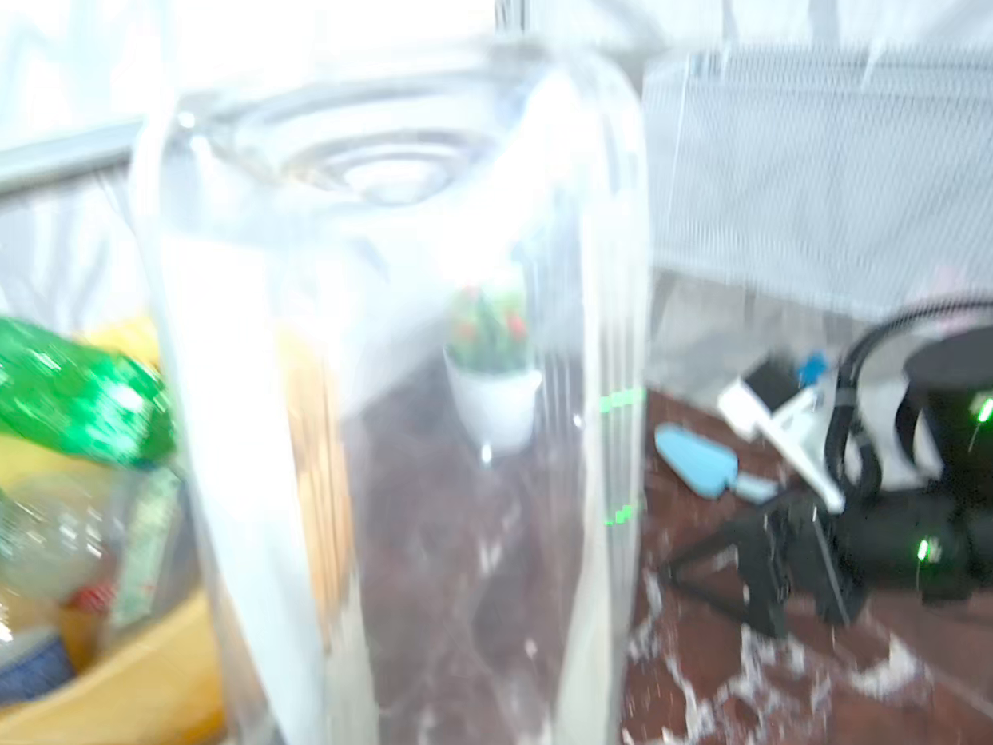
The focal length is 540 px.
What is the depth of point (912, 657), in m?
0.44
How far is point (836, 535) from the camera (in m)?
0.31
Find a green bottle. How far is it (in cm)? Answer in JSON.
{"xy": [40, 388], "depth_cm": 32.7}
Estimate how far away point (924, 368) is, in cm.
26.5
